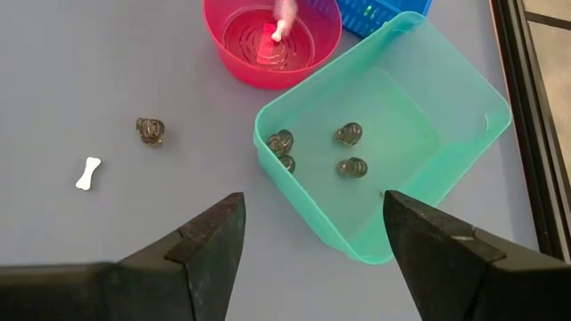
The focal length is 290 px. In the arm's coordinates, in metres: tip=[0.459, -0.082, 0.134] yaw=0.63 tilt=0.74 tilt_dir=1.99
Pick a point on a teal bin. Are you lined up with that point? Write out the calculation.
Teal bin: at (419, 152)
Spot straight below the gripper: (266, 240)
Gap right in the image ≈ 0.148 m
Gap up in the image ≈ 0.085 m
Image right, in the arm's axes = (cos(yaw), sin(yaw)) = (cos(0.63), sin(0.63)) = (0.808, 0.589)
Image up, in the arm's axes = (-sin(yaw), cos(yaw)) = (-0.589, 0.808)
Move = gap right · image right + gap up · image up = 0.148 · (0.808, 0.589) + 0.085 · (-0.589, 0.808) = (0.070, 0.156) m
Goal = tip + move = (0.459, -0.082) + (0.070, 0.156) = (0.529, 0.074) m
Length of the move = √(0.070² + 0.156²) = 0.171 m
Lined up (within 0.02 m)? 0.171 ≥ 0.02, so no
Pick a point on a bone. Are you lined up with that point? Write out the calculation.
Bone: at (277, 34)
Spot straight below the gripper: (266, 240)
Gap right in the image ≈ 0.004 m
Gap up in the image ≈ 0.192 m
Image right, in the arm's axes = (cos(yaw), sin(yaw)) = (cos(0.63), sin(0.63)) = (0.808, 0.589)
Image up, in the arm's axes = (-sin(yaw), cos(yaw)) = (-0.589, 0.808)
Move = gap right · image right + gap up · image up = 0.004 · (0.808, 0.589) + 0.192 · (-0.589, 0.808) = (-0.110, 0.157) m
Goal = tip + move = (0.459, -0.082) + (-0.110, 0.157) = (0.349, 0.075) m
Length of the move = √((-0.110)² + 0.157²) = 0.192 m
Lined up (within 0.02 m)? 0.192 ≥ 0.02, so no
